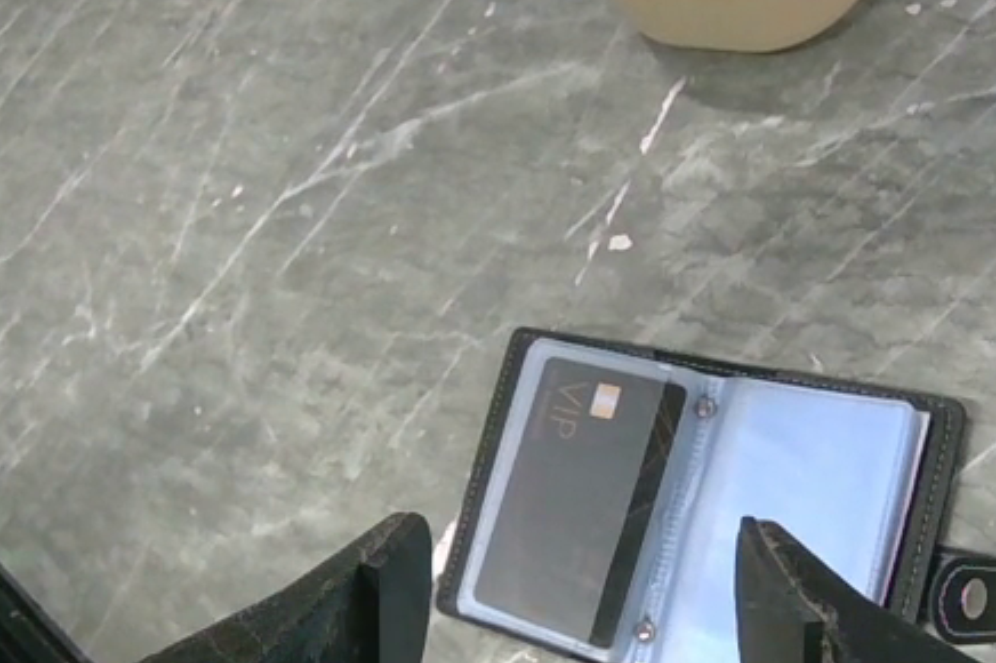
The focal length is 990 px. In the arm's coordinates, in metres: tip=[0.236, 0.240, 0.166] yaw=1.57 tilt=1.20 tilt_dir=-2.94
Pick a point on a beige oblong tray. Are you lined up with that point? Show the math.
Beige oblong tray: at (759, 17)
Going straight down, the gripper lands at: (848, 619)
Error right in the image ≈ -0.011 m
Error up in the image ≈ 0.191 m
Image right, in the arm's axes = (cos(yaw), sin(yaw)) = (cos(1.57), sin(1.57)) = (0.001, 1.000)
Image up, in the arm's axes = (-sin(yaw), cos(yaw)) = (-1.000, 0.001)
Move = error right × image right + error up × image up = -0.011 × (0.001, 1.000) + 0.191 × (-1.000, 0.001) = (-0.191, -0.011) m
Target = tip + move = (0.236, 0.240) + (-0.191, -0.011) = (0.045, 0.229) m
Distance to move = √((-0.191)² + (-0.011)²) = 0.191 m
Lined up (within 0.02 m)? 0.191 ≥ 0.02, so no
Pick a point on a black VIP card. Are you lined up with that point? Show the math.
Black VIP card: at (604, 417)
Going straight down, the gripper lands at: (848, 619)
Error right in the image ≈ -0.073 m
Error up in the image ≈ 0.067 m
Image right, in the arm's axes = (cos(yaw), sin(yaw)) = (cos(1.57), sin(1.57)) = (0.001, 1.000)
Image up, in the arm's axes = (-sin(yaw), cos(yaw)) = (-1.000, 0.001)
Move = error right × image right + error up × image up = -0.073 × (0.001, 1.000) + 0.067 × (-1.000, 0.001) = (-0.067, -0.073) m
Target = tip + move = (0.236, 0.240) + (-0.067, -0.073) = (0.169, 0.167) m
Distance to move = √((-0.067)² + (-0.073)²) = 0.099 m
Lined up (within 0.02 m)? 0.099 ≥ 0.02, so no
